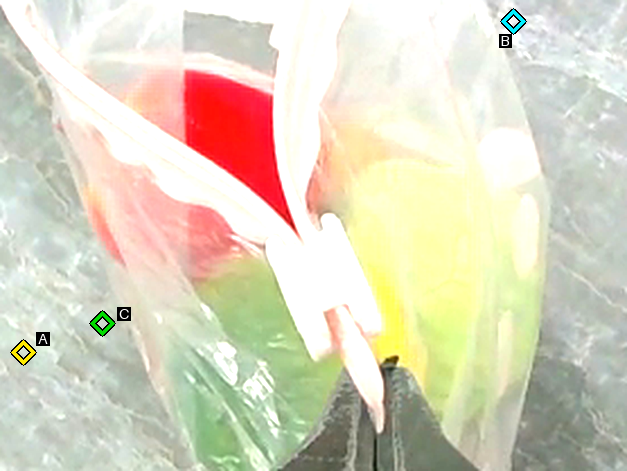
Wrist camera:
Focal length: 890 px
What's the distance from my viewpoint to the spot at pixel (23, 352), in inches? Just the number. 17.1
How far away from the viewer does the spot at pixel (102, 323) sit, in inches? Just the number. 17.3
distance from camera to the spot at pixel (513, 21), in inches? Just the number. 20.7
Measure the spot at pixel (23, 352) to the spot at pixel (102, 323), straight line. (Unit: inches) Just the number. 1.5
